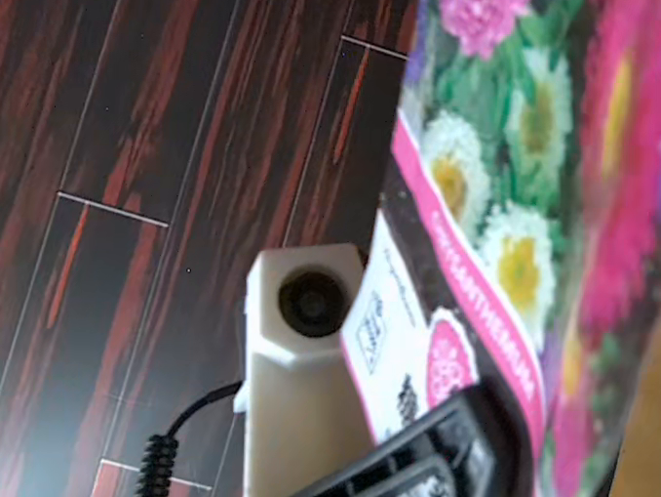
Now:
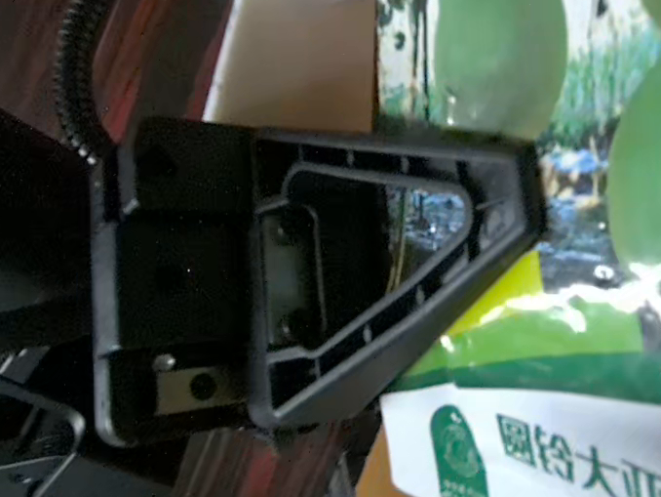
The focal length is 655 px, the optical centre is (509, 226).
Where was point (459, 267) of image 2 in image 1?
moved
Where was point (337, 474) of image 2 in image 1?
out of view
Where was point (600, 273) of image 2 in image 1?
moved
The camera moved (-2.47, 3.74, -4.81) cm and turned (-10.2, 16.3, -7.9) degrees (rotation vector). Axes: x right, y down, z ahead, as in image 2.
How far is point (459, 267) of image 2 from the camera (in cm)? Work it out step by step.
In image 1: it moved, so can't triangulate
Depth by eye ≈ 12.2 cm
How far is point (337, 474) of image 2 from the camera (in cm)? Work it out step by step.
In image 1: out of view, so can't triangulate
Depth by eye ≈ 77.4 cm
